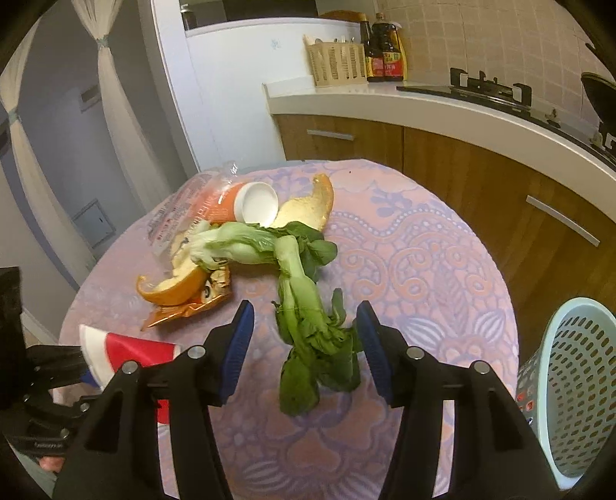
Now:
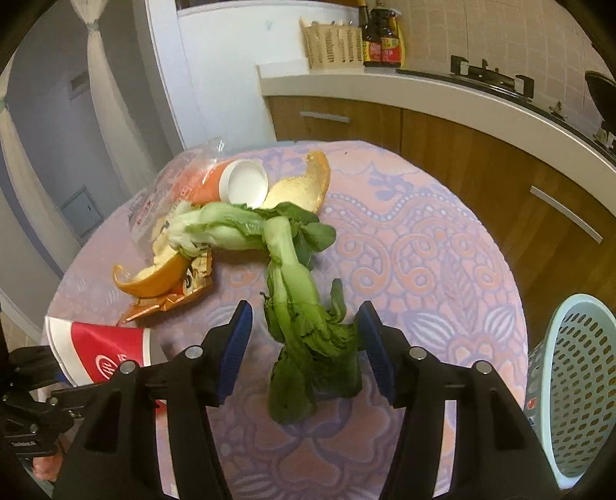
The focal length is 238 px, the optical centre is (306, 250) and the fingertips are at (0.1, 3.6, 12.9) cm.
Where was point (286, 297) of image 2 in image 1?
[293, 304]
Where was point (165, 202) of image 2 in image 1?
[184, 220]
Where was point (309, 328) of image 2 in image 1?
[313, 330]
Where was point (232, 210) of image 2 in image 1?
[247, 229]
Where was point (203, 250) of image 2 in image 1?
[221, 264]
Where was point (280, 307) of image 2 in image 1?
[289, 313]
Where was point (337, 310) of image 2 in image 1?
[337, 315]
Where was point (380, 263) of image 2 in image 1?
[379, 275]
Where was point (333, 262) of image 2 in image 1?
[337, 274]
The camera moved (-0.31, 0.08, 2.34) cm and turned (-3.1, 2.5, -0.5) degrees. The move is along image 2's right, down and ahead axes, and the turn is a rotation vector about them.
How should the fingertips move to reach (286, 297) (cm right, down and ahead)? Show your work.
Match in image 1: (293, 304)
Lens distortion: small
With the camera's turn undone = (293, 304) rotated by (3.1, -2.5, 0.5) degrees = (282, 291)
Parallax in y = 291 - 297 = -6 px, too small to triangulate
Depth by eye ≈ 12.7 cm
Right of the camera = (x - centre x) × depth / focal length = (286 - 306) × 12.7 / 238 = -1.1 cm
Down from the camera = (y - centre y) × depth / focal length = (297 - 250) × 12.7 / 238 = 2.5 cm
Offset = (right, down, depth) - fingertips = (-1.1, 2.5, 12.7) - (0.1, 3.6, 12.9) = (-1.2, -1.1, -0.2) cm
Between the fingers? maybe
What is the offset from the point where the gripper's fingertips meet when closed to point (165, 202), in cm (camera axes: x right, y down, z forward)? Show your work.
Match in image 1: (184, 220)
Lens distortion: too large to triangulate
Depth by eye ≈ 19.7 cm
Right of the camera ≈ -13.5 cm
Down from the camera ≈ -4.6 cm
Offset = (right, down, depth) - fingertips = (-13.5, -4.6, 19.7) - (0.1, 3.6, 12.9) = (-13.6, -8.2, 6.8) cm
Between the fingers? no
